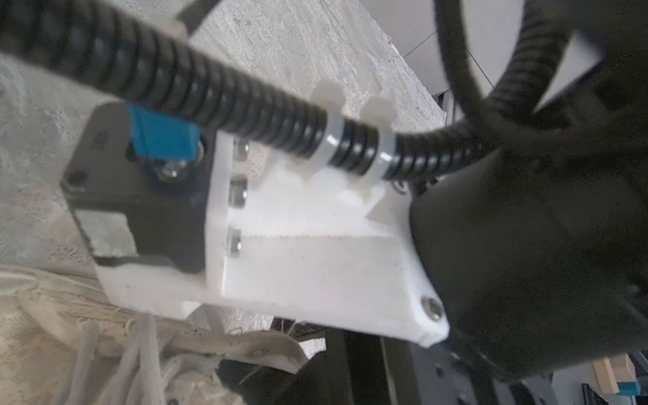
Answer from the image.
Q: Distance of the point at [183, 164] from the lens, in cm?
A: 7.7 cm
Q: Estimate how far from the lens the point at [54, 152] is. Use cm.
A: 16.2 cm
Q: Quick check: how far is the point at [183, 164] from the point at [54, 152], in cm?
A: 13.7 cm
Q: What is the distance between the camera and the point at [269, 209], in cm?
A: 9.2 cm
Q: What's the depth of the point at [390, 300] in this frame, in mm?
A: 96 mm
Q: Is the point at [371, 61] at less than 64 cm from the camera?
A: yes
